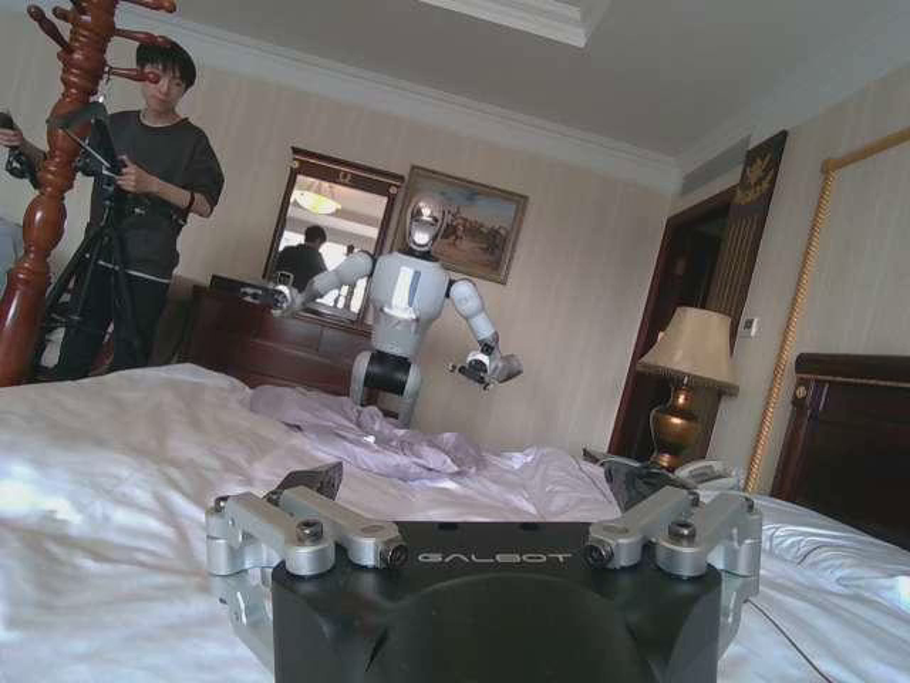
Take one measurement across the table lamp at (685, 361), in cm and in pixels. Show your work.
Physical size ≈ 59.2 cm
Opposite edges: (680, 307), (694, 442)
Size in the image = √((694 - 680)² + (442 - 307)²) = 136 px
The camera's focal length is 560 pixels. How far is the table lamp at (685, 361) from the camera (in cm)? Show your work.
Distance = focal length × physical size / size in the image = 560 × 59.2 / 136 = 243.8 cm
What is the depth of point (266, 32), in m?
3.408
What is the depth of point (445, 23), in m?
2.853
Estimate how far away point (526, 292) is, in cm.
372.8
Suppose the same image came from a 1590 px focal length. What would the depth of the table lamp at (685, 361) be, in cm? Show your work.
Distance = focal length × physical size / size in the image = 1590 × 59.2 / 136 = 692.1 cm
